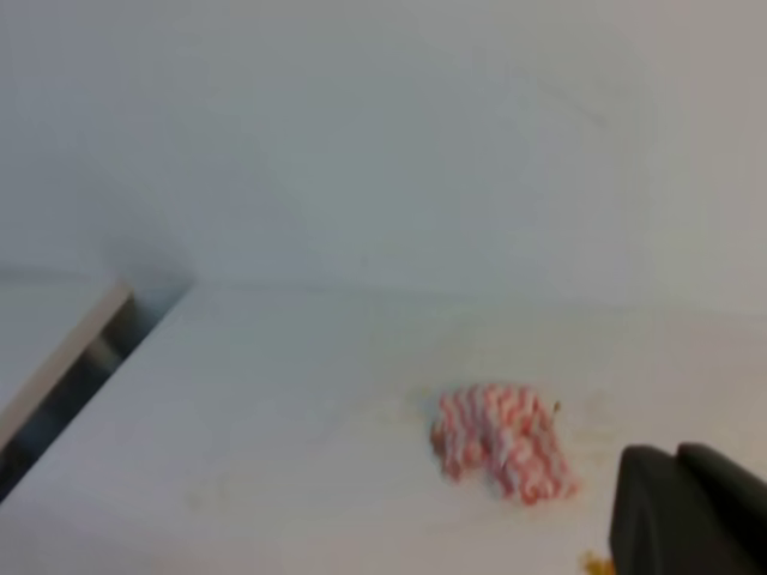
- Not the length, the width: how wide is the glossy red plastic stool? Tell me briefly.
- There isn't a glossy red plastic stool in this view.
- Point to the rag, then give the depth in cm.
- [500, 441], 53.8 cm
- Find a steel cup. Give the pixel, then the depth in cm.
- The camera can't see the steel cup from here.
